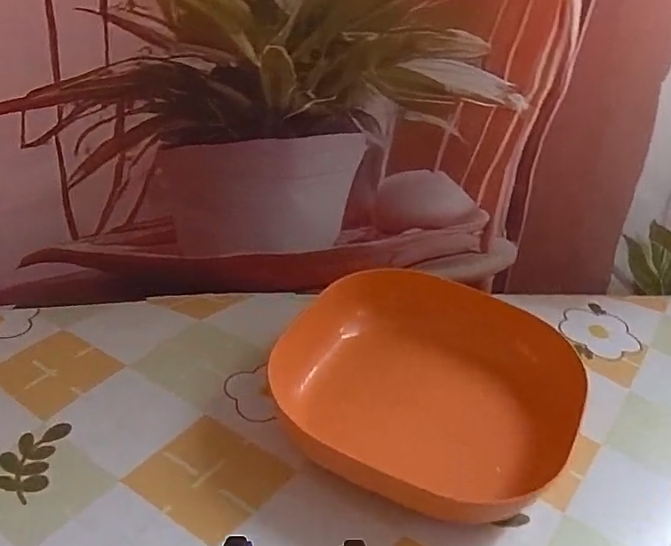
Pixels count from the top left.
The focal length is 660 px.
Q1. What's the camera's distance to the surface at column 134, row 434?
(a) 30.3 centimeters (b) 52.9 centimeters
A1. a

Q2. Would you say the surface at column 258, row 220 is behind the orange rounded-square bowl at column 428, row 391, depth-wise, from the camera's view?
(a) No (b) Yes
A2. b

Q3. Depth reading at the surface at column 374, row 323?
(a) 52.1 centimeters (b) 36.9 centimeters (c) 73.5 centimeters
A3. b

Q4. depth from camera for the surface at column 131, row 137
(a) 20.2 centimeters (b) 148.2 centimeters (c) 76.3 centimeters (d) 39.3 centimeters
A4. d

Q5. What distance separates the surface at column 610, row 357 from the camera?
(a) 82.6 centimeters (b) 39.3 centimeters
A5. b

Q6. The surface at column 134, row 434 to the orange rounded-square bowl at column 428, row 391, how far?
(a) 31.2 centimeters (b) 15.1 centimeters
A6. b

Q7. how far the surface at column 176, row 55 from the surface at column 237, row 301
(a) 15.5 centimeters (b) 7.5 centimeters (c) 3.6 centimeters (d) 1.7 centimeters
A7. a

